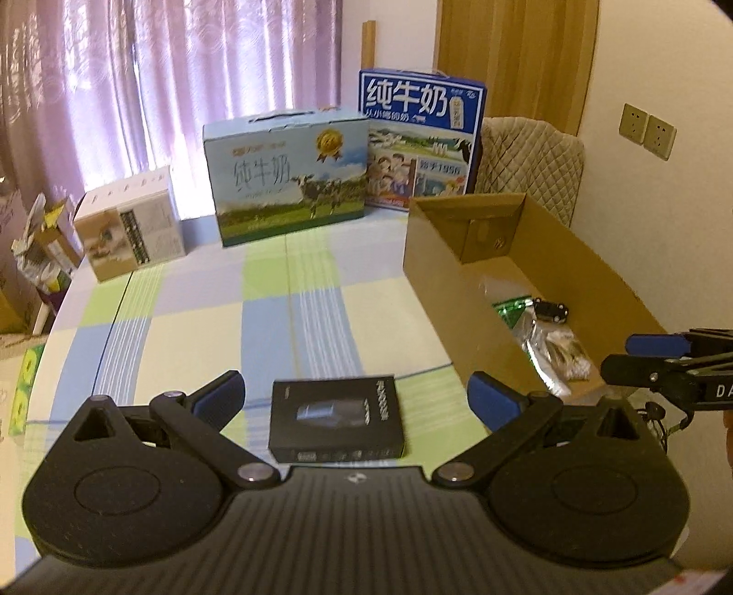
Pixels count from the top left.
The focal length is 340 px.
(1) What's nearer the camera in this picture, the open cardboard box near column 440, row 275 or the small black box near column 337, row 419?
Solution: the small black box
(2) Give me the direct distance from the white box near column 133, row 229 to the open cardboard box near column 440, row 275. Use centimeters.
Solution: ~48.4 cm
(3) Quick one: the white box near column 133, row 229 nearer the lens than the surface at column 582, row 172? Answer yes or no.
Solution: yes
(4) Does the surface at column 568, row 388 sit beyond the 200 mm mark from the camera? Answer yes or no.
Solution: yes
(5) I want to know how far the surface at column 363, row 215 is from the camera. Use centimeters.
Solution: ~66.0 cm
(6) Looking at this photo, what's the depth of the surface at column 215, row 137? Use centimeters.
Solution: ~45.0 cm
